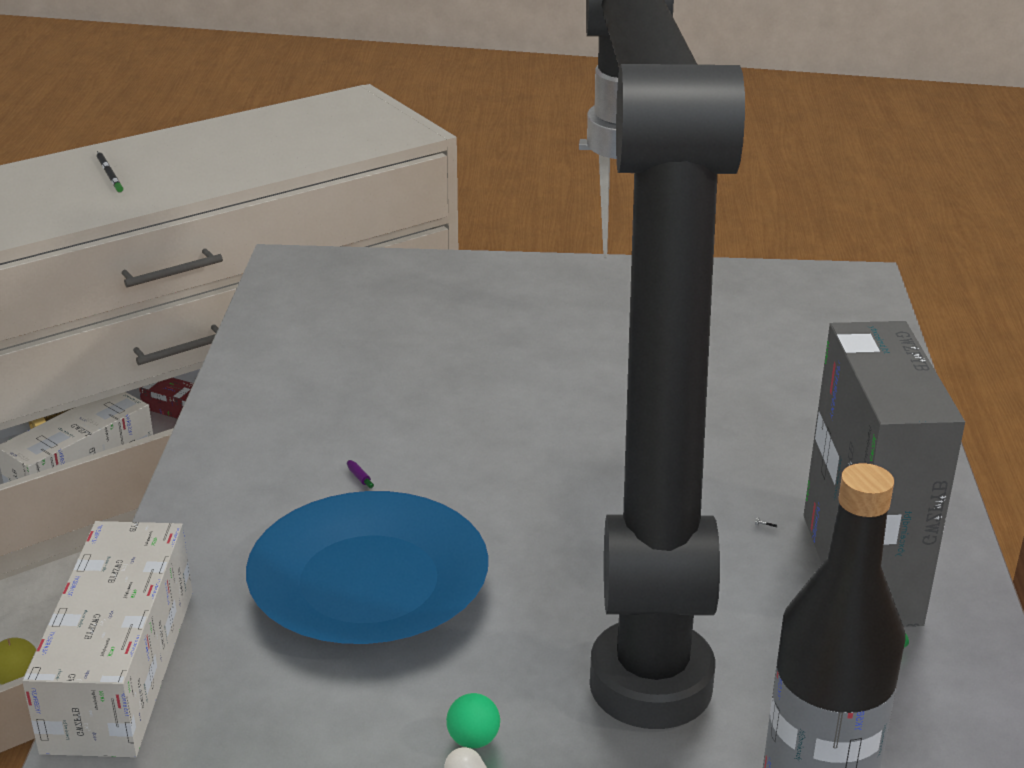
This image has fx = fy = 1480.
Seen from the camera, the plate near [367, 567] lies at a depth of 126 centimetres.
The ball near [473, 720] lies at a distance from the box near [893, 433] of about 38 centimetres.
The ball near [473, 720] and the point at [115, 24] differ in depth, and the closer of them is the ball near [473, 720].
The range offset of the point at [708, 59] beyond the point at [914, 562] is 293 centimetres.
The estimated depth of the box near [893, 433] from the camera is 110 centimetres.
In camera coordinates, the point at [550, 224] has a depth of 324 centimetres.
